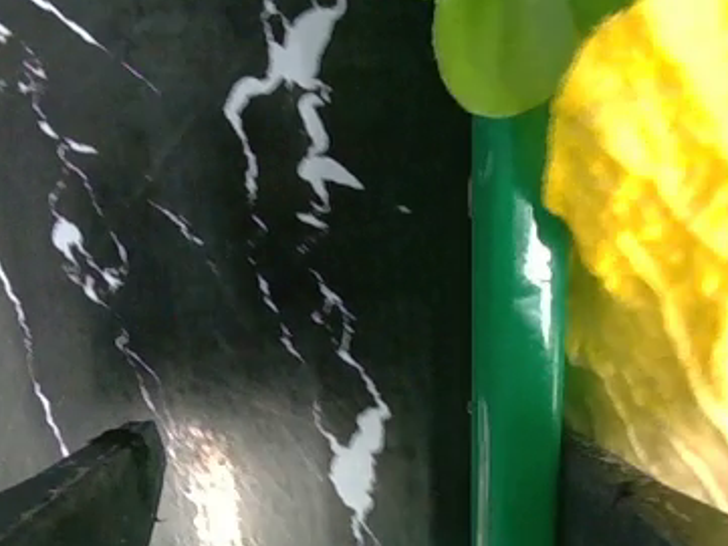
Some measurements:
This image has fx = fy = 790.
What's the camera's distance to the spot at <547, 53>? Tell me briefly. About 11.2 centimetres.
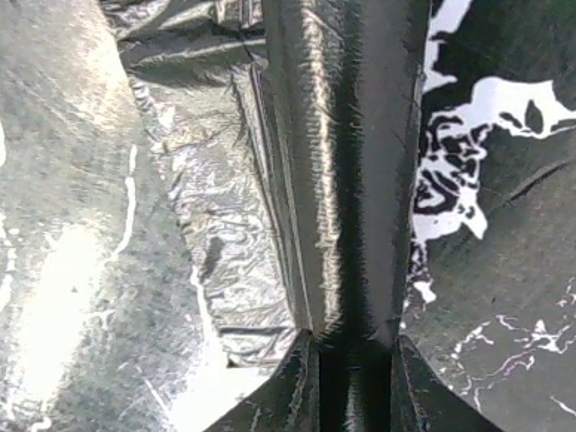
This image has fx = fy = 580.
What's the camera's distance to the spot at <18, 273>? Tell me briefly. About 20.2 centimetres.
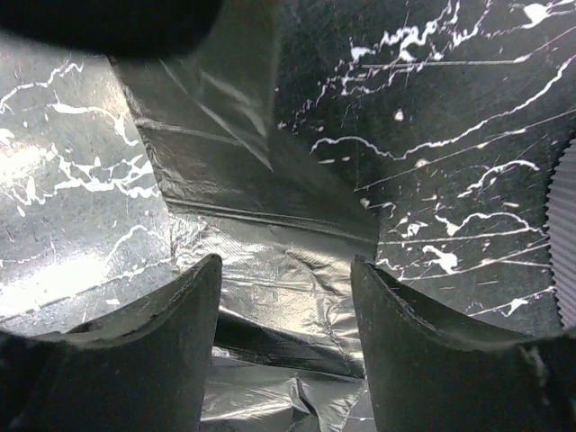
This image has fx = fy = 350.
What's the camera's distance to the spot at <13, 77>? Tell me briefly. About 19.4 centimetres.
